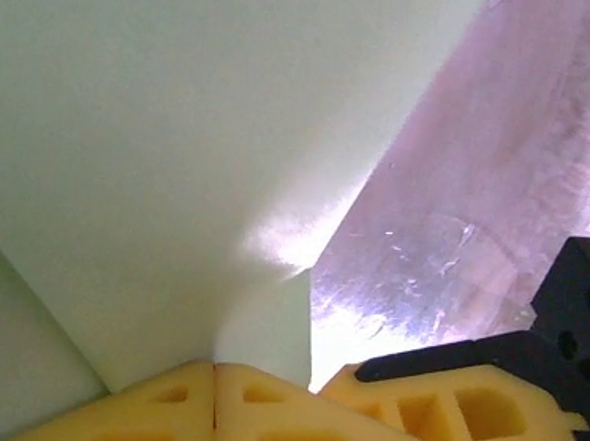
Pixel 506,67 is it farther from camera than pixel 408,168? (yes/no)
yes
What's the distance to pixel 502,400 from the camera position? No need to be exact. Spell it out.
five inches
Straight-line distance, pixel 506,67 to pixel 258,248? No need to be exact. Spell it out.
four inches
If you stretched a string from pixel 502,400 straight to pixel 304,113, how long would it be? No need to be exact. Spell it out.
three inches
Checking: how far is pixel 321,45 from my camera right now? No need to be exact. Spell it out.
three inches
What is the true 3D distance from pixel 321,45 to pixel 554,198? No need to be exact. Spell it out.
eight inches
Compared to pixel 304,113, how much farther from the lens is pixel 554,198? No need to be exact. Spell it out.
seven inches
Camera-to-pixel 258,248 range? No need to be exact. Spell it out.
four inches
